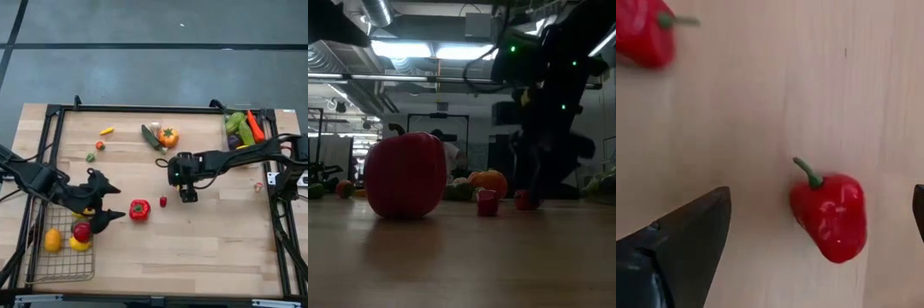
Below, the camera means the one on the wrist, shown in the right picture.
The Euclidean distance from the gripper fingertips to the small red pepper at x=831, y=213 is 0.9 cm.
